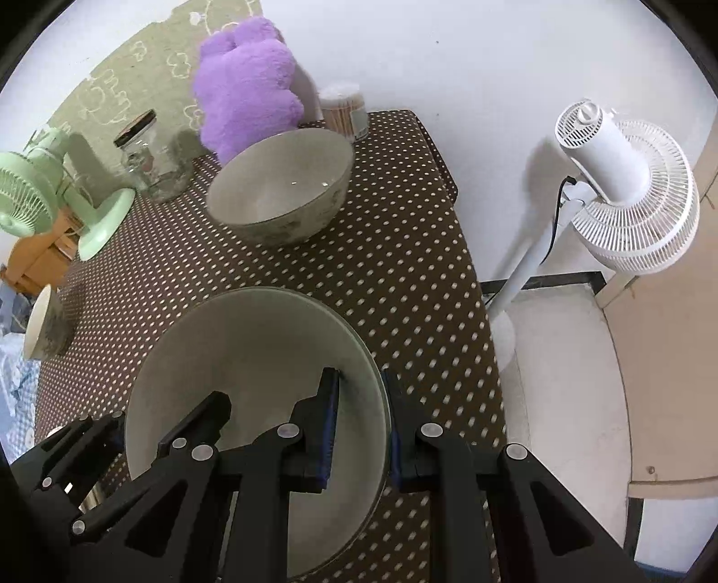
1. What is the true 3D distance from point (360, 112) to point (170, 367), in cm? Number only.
32.4
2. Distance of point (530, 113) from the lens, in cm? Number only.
35.2
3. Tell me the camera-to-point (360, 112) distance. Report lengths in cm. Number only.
28.9
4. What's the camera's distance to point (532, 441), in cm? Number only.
69.4
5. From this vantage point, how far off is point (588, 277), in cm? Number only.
88.2
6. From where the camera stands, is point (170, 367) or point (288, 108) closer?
point (170, 367)
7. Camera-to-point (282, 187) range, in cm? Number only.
24.1
